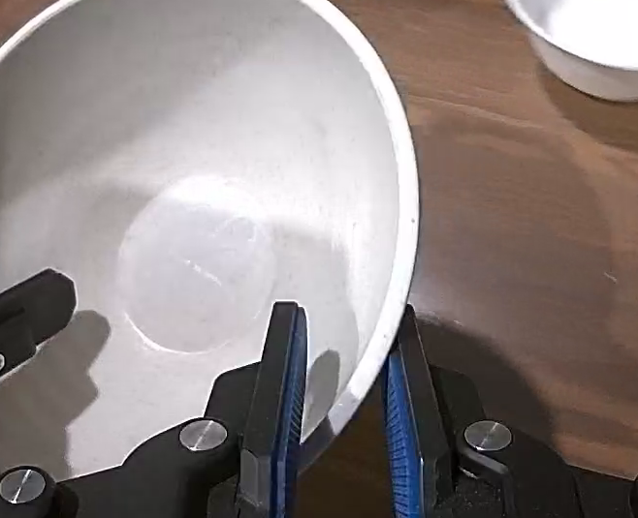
What is the Euclidean distance between the surface at <283, 8> and the smaller white bowl at <618, 10>? approx. 23.7 centimeters
Which lies at a shorter distance from the camera: the smaller white bowl at <618, 10> or the surface at <604, 432>? the surface at <604, 432>
Tell me the distance from the camera to the surface at <283, 8>. approx. 13.8 centimeters
Is the surface at <586, 132> more remote from the camera than the surface at <310, 511>? yes
What's the spatial distance between the surface at <310, 511> and the surface at <119, 347>? approx. 9.6 centimeters
i need the depth for the surface at <119, 347> approx. 17.7 centimeters
